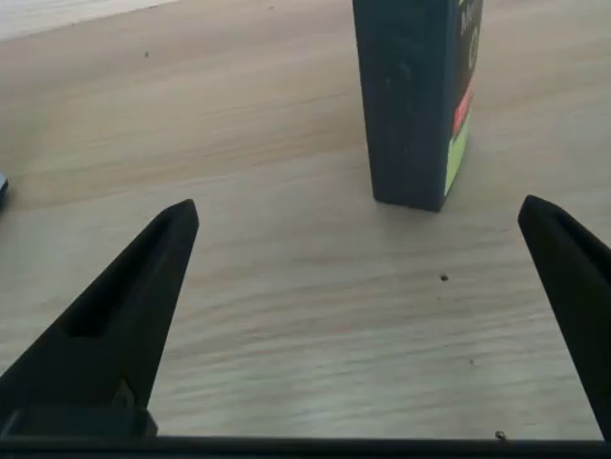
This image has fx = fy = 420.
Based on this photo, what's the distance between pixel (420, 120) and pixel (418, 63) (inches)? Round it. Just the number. 1
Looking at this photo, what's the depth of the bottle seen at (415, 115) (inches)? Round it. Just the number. 6
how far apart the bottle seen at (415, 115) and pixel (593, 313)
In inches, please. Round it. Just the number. 4
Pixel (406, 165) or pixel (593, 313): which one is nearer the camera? pixel (593, 313)
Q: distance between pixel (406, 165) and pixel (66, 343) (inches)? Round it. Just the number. 5
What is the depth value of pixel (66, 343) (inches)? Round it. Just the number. 3
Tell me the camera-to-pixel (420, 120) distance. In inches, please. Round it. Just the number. 6
